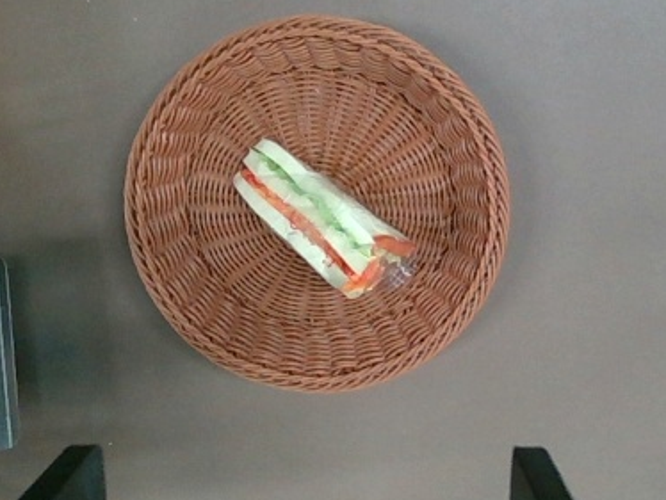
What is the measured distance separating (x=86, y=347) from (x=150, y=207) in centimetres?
16.4

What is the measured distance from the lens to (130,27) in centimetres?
54.7

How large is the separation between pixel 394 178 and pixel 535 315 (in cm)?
17.7

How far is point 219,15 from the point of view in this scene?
0.541 m

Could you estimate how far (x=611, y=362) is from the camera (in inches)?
23.89

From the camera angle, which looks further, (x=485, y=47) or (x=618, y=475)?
(x=618, y=475)

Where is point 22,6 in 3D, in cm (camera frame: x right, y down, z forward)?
(-24.3, -19.1, 54.6)

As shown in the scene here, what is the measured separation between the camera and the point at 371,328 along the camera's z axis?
1.915ft

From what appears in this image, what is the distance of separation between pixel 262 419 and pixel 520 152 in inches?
12.97

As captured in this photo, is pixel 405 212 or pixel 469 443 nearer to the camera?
pixel 405 212

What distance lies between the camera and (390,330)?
0.576m

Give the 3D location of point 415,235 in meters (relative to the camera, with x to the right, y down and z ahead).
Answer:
(0.069, -0.012, 0.569)

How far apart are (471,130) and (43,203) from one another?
14.08 inches

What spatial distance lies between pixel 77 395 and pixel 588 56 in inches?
20.86

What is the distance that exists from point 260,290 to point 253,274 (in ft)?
0.050

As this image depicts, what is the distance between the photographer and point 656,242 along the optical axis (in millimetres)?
576

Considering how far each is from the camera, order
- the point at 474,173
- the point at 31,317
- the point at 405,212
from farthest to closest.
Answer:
the point at 31,317 > the point at 405,212 > the point at 474,173

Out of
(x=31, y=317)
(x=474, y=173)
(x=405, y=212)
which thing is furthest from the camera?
(x=31, y=317)

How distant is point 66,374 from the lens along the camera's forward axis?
63.1 centimetres

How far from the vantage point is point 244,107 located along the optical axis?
550 mm

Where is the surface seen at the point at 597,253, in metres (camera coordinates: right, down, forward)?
(0.227, 0.003, 0.581)

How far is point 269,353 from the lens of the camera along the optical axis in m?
0.578

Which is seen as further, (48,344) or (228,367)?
(48,344)
